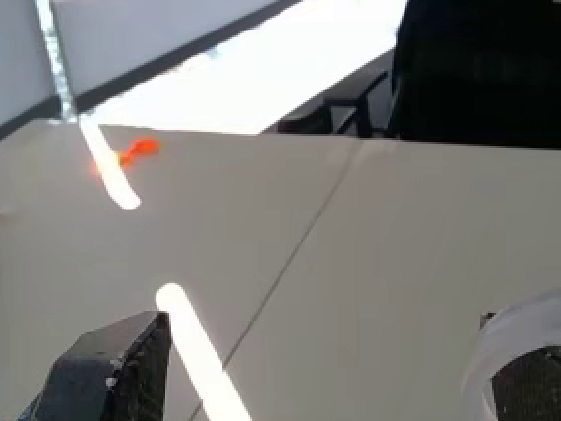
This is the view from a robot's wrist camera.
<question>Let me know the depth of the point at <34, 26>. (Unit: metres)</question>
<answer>1.142 m, roughly.</answer>
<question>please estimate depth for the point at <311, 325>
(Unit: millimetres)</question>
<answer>Its depth is about 507 mm.</answer>
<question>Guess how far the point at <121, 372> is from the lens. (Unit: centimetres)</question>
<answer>Somewhere near 7.6 cm.</answer>
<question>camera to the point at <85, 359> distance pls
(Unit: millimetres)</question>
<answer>Around 79 mm.</answer>
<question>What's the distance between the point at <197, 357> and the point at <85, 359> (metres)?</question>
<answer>Estimated: 0.417 m.</answer>
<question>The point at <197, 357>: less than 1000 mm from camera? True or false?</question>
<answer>True.</answer>
